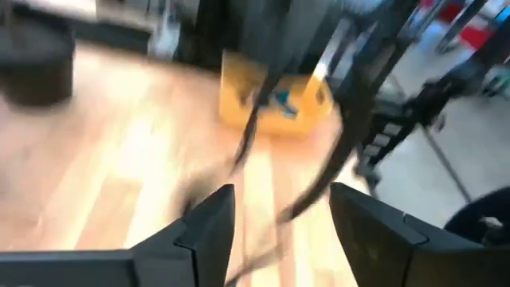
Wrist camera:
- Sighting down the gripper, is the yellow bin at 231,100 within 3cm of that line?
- no
